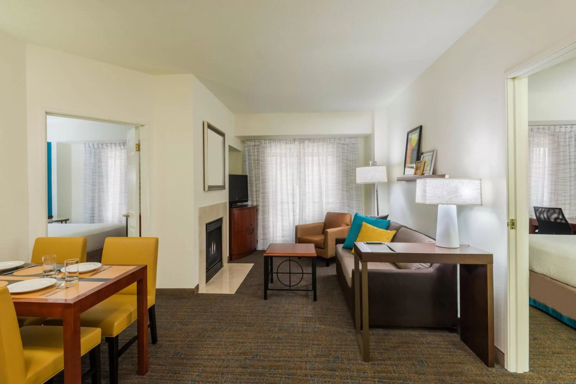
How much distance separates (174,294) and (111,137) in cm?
339

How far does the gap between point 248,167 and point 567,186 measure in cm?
498

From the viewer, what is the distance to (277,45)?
8.19 ft

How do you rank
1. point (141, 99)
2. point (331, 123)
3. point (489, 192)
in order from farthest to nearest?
point (331, 123) > point (141, 99) > point (489, 192)

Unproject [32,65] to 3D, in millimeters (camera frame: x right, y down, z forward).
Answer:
(-2358, -1168, 2469)

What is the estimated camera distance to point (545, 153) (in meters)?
3.66

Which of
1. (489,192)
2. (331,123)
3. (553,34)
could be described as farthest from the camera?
(331,123)

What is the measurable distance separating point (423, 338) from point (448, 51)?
103 inches

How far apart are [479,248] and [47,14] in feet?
12.4

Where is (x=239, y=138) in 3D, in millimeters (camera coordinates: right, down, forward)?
(-963, -1058, 5336)

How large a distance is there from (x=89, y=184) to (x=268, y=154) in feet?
11.4

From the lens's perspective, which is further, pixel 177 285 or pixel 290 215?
pixel 290 215

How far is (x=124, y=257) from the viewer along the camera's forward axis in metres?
2.18

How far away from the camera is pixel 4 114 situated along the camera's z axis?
2250mm

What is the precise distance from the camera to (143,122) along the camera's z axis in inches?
123

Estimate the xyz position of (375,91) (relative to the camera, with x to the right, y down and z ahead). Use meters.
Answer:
(1.24, -1.43, 3.79)

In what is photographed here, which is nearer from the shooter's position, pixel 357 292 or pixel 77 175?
pixel 357 292

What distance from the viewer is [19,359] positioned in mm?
1128

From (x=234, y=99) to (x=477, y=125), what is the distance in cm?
317

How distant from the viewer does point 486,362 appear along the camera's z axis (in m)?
1.89

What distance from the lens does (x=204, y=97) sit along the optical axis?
352 cm

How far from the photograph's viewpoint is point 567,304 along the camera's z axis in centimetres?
218

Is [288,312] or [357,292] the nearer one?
[357,292]
